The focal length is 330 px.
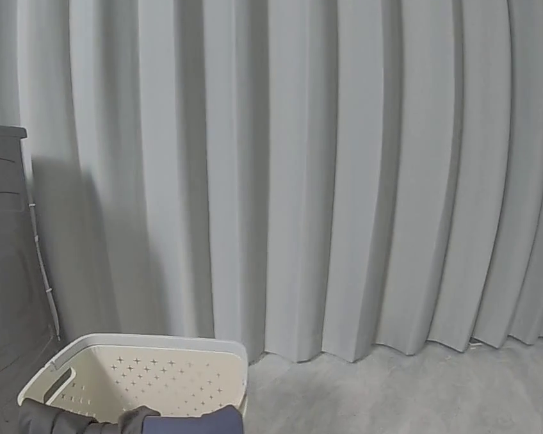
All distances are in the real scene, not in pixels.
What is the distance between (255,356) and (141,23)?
1.15 meters

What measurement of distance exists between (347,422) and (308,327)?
0.36 metres

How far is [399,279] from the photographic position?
113.7 cm

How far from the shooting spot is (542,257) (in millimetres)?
1161

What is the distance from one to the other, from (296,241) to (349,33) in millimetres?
658

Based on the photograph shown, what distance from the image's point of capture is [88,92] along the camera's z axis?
91.3 centimetres

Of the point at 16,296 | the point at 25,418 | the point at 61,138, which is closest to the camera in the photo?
the point at 25,418

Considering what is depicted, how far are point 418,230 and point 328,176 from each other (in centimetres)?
35.4

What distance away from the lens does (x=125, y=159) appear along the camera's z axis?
3.228 feet

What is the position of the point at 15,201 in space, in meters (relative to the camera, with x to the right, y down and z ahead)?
(-0.636, -0.074, 0.721)

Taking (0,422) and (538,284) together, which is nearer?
(0,422)

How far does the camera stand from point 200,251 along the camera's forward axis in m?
1.04

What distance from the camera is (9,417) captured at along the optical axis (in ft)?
1.78

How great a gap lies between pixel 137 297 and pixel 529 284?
1.52 metres

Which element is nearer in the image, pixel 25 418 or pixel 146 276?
pixel 25 418

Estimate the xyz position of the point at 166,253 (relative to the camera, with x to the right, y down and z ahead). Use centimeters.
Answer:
(-33.4, 10.9, 103.7)

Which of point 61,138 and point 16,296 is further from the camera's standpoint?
point 61,138

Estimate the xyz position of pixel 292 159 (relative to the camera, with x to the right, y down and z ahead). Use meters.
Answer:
(0.062, -0.171, 1.019)

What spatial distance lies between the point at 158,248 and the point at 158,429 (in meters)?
0.75

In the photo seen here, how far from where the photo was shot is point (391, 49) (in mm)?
981

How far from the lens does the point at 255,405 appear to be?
2.869ft

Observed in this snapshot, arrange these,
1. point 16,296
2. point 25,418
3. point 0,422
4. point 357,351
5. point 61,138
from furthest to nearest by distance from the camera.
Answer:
point 357,351 → point 61,138 → point 16,296 → point 0,422 → point 25,418

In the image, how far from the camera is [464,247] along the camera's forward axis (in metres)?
1.12
